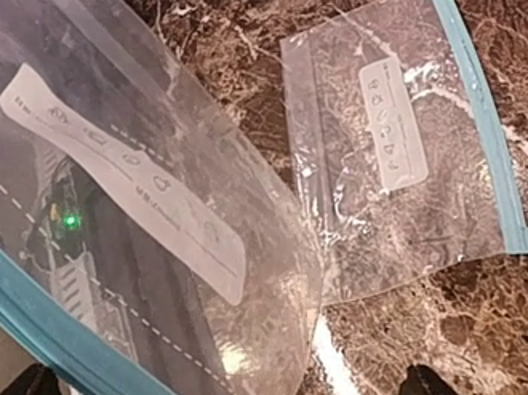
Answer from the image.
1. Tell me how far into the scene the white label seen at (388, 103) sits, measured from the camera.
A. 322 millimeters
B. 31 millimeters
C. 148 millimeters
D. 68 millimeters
A
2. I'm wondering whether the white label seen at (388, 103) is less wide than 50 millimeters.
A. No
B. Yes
B
